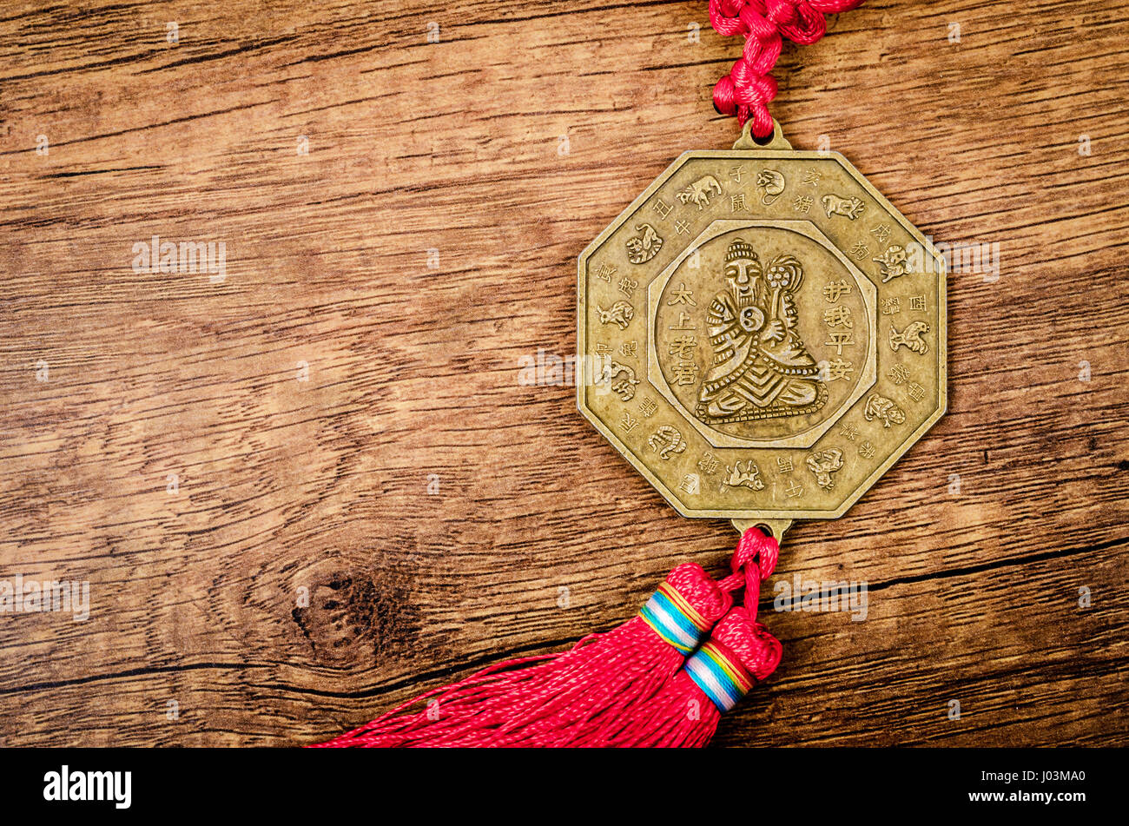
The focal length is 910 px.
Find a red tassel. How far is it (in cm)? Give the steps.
Pixel: (564, 679)
Opposite edges: (316, 743), (743, 581)
Size in pixels = sqrt((743 - 316)^2 + (743 - 581)^2) = 457 px
True size ≈ 6.8 cm
Distance from the camera = focal length * true size / size in pixels = 910 * 6.8 / 457 = 13.5 cm
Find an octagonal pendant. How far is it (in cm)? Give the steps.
Pixel: (761, 335)
Opposite edges: (741, 139), (785, 528)
Size in pixels = sqrt((785 - 741)^2 + (528 - 139)^2) = 391 px
True size ≈ 6.0 cm
Distance from the camera = focal length * true size / size in pixels = 910 * 6.0 / 391 = 14.0 cm
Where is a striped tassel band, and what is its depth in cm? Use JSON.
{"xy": [674, 618], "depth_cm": 13.4}
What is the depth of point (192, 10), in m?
0.147
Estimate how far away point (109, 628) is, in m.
0.143
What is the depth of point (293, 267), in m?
0.144
